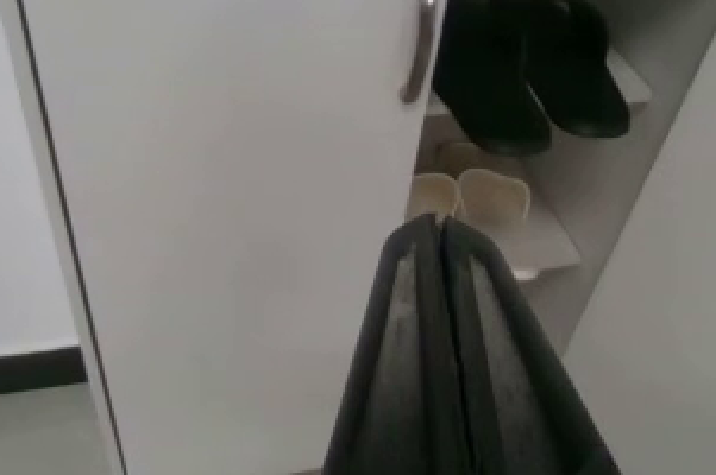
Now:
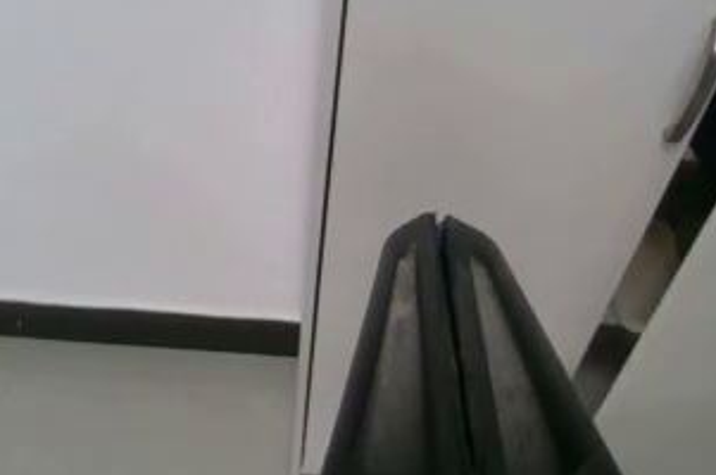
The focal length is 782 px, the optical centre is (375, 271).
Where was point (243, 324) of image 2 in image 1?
[53, 357]
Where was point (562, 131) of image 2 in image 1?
[297, 109]
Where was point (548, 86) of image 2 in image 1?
[268, 65]
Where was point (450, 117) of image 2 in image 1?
[175, 112]
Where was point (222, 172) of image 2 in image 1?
out of view
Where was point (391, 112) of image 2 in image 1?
[107, 116]
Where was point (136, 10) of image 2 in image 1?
out of view
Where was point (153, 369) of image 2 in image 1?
out of view
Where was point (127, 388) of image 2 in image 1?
out of view
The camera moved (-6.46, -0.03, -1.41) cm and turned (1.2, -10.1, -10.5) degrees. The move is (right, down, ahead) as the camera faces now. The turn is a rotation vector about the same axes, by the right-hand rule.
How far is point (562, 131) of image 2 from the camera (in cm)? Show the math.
In image 1: (297, 109)
Lens distortion: small
Without the rotation = (297, 109) rotated by (-1.2, 10.1, 10.5) degrees = (464, 127)
Disparity in x = 464 - 562 = -98 px
Pixels from centre = 464 - 375 = 89 px
Depth = (focal length × move right - pixels from centre × move ahead) / disparity = (782 × (-6.46) - 89 × (-1.41)) / (-98) = (-5051.72 - (-125.49)) / (-98) = -4926.23 / (-98) = 50.3 cm
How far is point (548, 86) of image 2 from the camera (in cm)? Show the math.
In image 1: (268, 65)
Lens distortion: small
Without the rotation = (268, 65) rotated by (-1.2, 10.1, 10.5) degrees = (443, 80)
Disparity in x = 443 - 548 = -105 px
Pixels from centre = 443 - 375 = 68 px
Depth = (focal length × move right - pixels from centre × move ahead) / disparity = (782 × (-6.46) - 68 × (-1.41)) / (-105) = (-5051.72 - (-95.88)) / (-105) = -4955.84 / (-105) = 47.2 cm
